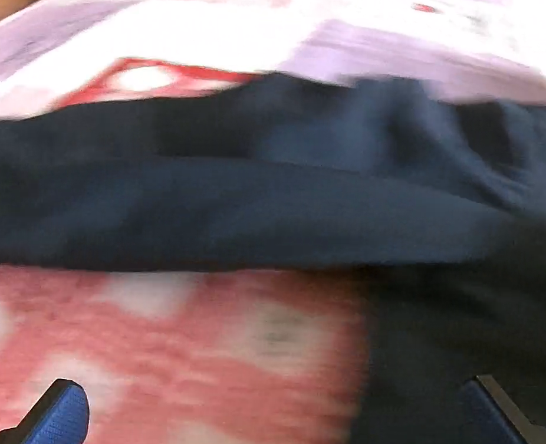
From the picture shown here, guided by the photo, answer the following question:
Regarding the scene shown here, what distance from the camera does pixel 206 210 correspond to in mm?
177

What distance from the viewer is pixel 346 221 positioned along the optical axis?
0.173 meters

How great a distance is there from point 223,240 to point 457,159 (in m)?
0.151

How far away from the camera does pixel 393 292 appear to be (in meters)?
0.177

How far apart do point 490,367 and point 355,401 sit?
0.210ft

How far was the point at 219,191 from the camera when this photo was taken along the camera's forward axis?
0.586 feet

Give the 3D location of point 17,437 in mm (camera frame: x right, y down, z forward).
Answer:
(-58, 47, 60)

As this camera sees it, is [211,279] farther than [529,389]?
Yes

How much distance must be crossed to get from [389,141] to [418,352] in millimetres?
134

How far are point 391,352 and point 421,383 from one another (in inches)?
0.81

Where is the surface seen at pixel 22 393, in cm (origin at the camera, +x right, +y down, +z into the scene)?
(-12.9, 8.5, 14.8)

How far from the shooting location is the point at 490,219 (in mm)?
177

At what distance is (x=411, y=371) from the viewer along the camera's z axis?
149 millimetres

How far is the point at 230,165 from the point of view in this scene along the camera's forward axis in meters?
0.186

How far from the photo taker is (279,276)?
0.635 feet

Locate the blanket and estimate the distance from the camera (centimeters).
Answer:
(157, 409), 14.7 centimeters
